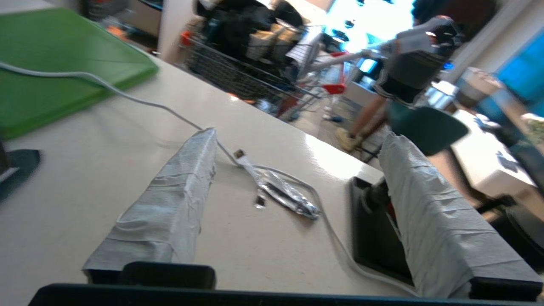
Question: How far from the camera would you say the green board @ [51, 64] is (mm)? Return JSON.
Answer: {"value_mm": 573}

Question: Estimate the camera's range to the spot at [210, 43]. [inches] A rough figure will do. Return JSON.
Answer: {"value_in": 47}

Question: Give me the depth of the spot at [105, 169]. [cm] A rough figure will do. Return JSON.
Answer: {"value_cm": 47}

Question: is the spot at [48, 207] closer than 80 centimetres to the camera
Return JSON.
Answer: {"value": true}

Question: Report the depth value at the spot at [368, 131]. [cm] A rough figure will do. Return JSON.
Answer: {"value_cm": 188}

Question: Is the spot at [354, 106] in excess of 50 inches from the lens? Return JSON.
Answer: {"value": true}

